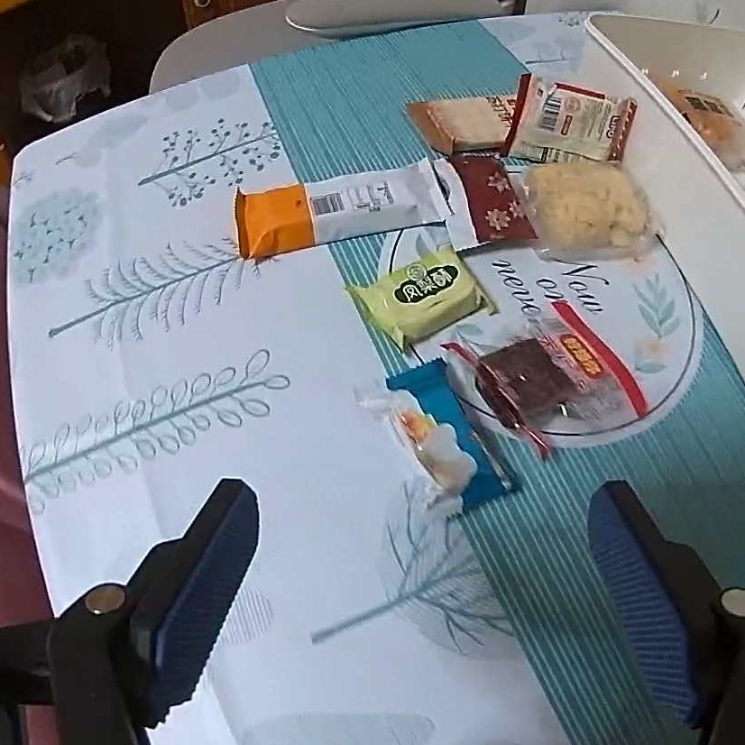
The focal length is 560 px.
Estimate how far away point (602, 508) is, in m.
0.107
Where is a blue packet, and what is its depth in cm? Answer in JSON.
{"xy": [452, 446], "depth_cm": 25.1}
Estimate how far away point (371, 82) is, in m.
0.421
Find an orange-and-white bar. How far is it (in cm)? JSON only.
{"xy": [344, 209], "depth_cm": 32.2}
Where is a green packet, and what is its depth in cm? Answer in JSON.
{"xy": [425, 295], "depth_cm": 29.9}
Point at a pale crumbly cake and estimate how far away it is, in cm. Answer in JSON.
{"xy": [588, 209], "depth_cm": 32.7}
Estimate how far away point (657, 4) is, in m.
0.510
